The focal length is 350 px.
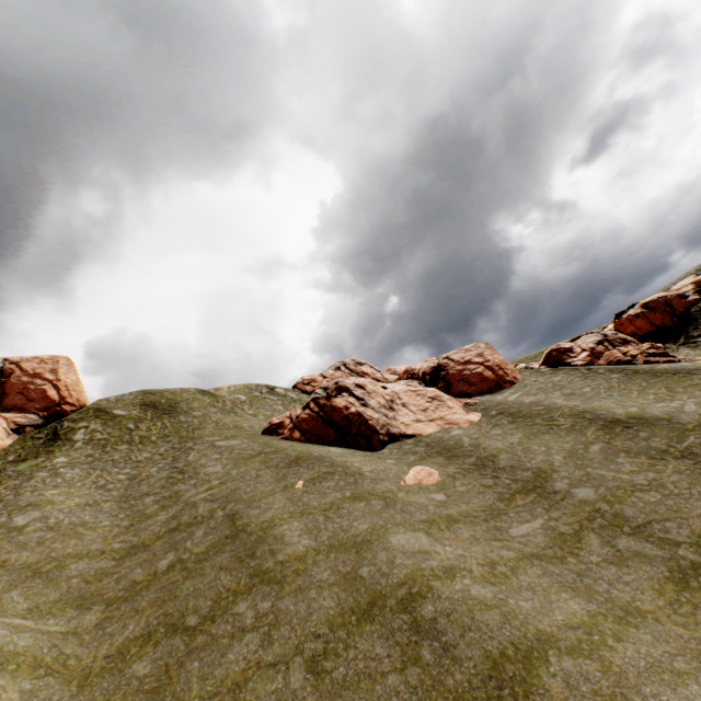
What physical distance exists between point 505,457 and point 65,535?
24412 mm

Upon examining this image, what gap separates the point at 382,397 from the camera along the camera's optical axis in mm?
32469

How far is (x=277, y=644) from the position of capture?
34.5ft

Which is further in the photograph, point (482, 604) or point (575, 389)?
point (575, 389)

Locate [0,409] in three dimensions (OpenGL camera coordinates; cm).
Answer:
(-3579, -599, -3584)

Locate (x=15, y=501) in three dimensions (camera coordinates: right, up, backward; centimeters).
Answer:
(-2148, -967, -2250)

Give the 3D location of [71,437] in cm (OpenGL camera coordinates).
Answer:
(-2536, -792, -3189)

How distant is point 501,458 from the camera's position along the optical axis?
812 inches

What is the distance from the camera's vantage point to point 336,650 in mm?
10031

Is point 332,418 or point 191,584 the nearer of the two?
point 191,584

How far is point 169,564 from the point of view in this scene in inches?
600

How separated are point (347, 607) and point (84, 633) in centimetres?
951

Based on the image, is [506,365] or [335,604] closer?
[335,604]

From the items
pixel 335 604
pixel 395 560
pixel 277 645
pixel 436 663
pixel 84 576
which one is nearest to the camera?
pixel 436 663

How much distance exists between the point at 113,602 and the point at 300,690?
919 centimetres

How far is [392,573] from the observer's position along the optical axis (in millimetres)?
12227

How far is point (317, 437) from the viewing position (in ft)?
95.0

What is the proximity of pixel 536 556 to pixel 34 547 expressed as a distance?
23.0 metres

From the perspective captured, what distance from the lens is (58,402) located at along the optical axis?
1519 inches

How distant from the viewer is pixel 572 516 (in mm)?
14844

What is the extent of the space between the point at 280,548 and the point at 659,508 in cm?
1533

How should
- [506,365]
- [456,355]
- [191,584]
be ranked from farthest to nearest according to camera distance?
[456,355] → [506,365] → [191,584]

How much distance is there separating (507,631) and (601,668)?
83.1 inches
